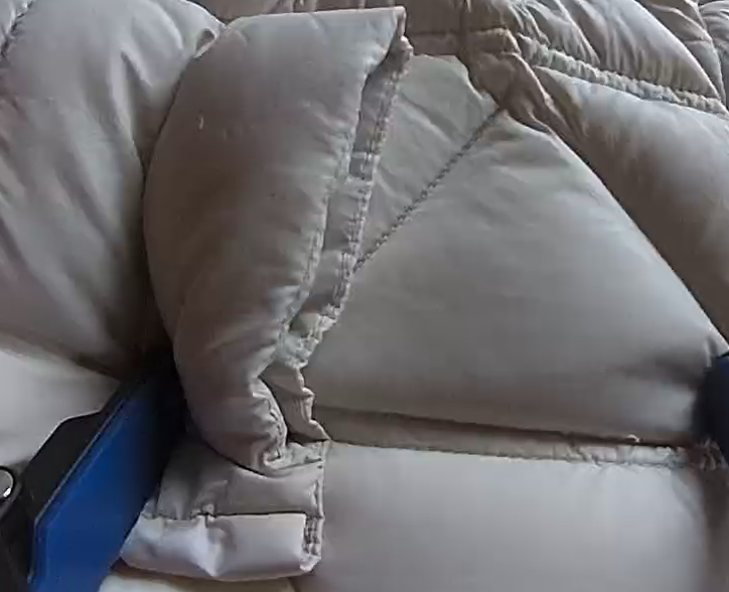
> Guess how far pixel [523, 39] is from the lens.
About 121 millimetres.
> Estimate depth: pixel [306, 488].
About 89 millimetres.
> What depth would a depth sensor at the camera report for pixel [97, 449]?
About 83 millimetres.
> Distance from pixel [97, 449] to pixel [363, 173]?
About 61 millimetres.
